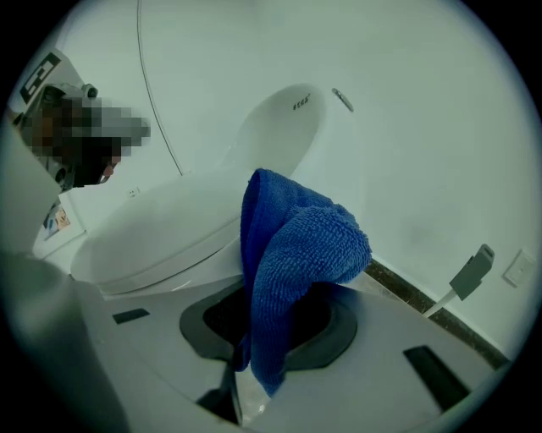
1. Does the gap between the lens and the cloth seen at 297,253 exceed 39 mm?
Yes
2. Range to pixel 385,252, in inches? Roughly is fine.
Roughly 15 in
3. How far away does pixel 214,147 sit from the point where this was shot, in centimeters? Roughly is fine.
Roughly 69 cm
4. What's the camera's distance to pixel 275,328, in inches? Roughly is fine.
Roughly 3 in
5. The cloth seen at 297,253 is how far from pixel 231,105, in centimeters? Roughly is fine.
Roughly 94 cm
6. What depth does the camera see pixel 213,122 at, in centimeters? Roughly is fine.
Roughly 63 cm
